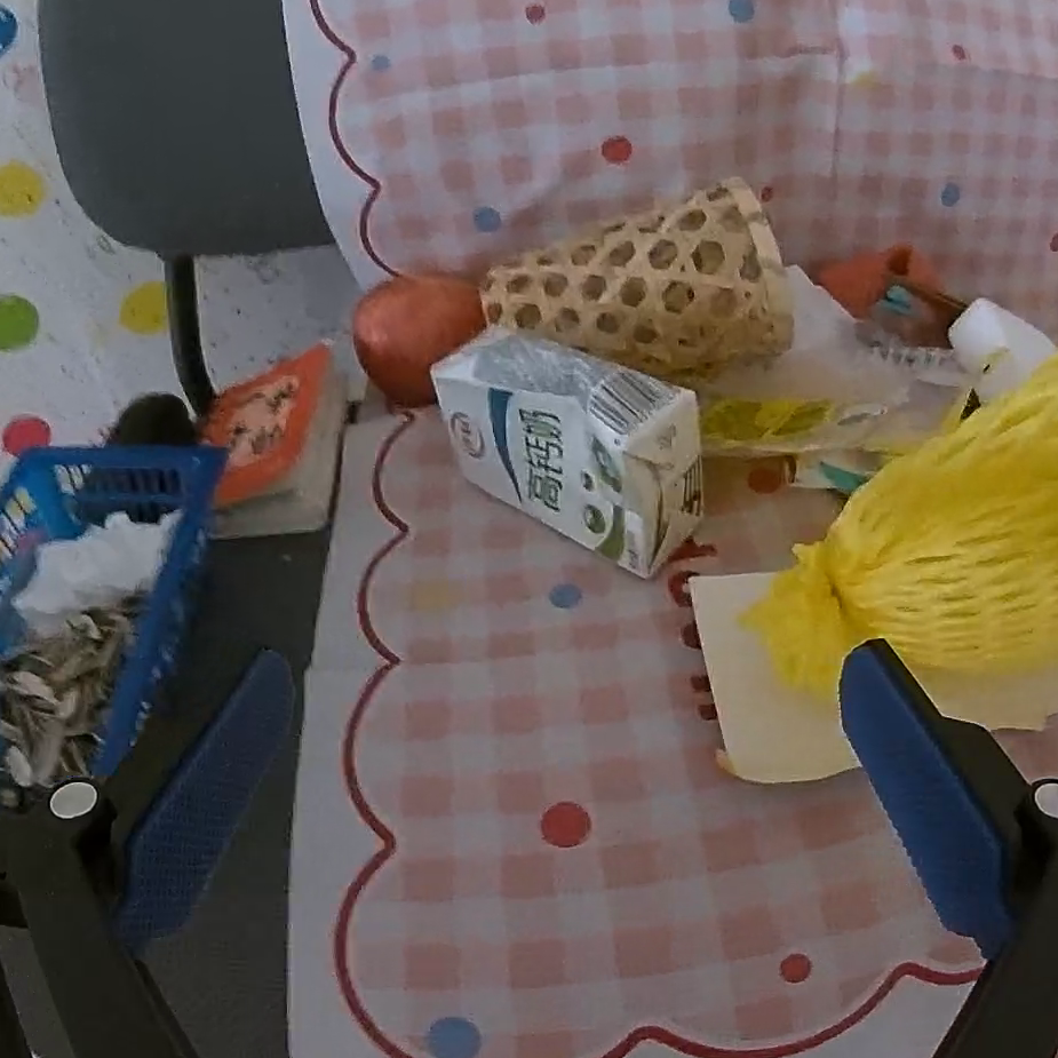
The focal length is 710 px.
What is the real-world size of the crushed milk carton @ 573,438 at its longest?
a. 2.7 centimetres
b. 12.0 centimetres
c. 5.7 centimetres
b
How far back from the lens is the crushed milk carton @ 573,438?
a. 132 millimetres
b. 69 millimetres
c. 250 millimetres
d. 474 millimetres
c
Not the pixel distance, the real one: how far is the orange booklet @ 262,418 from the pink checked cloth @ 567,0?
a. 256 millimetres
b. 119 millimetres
a
